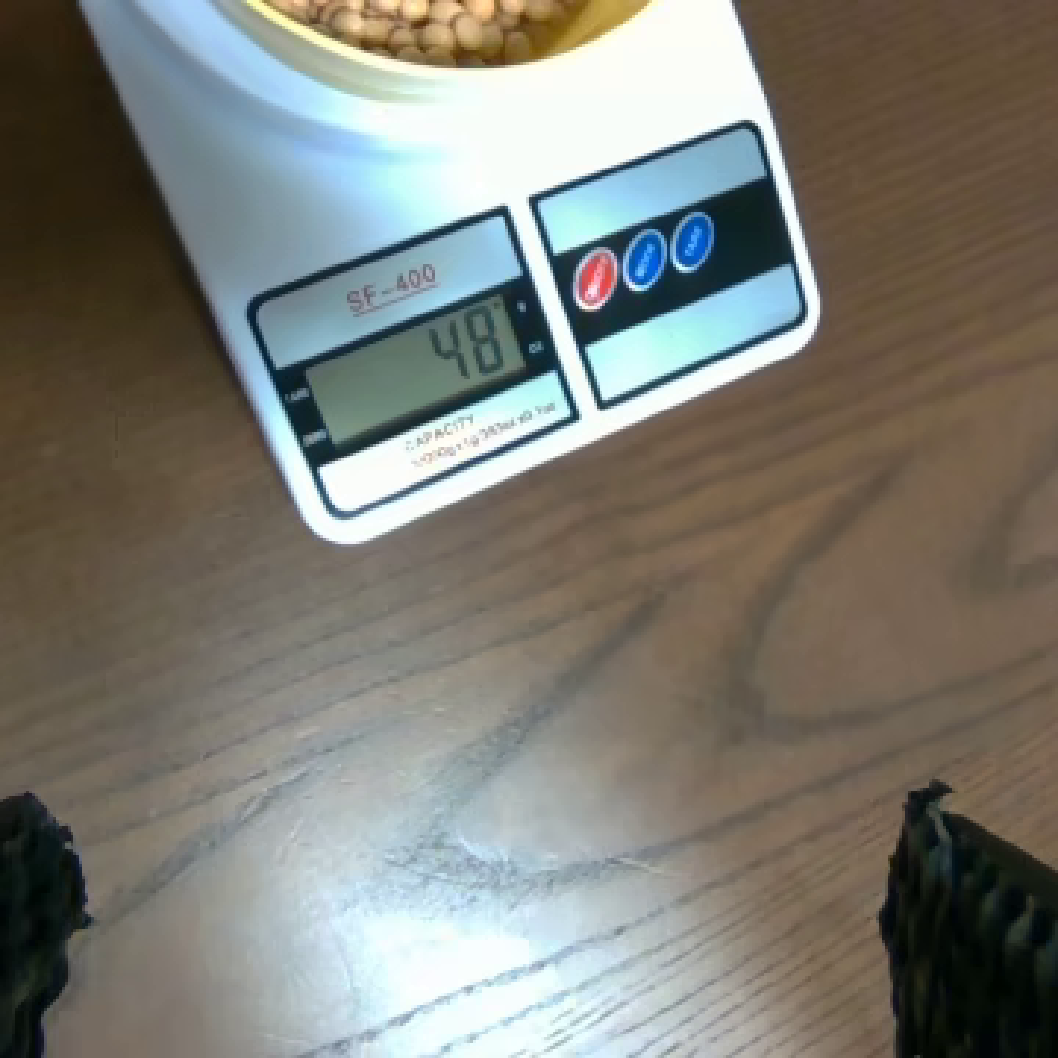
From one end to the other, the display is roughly 0.051 meters.
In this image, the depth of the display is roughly 0.230 meters.
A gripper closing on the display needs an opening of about 0.019 meters.
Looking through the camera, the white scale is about 0.231 meters away.
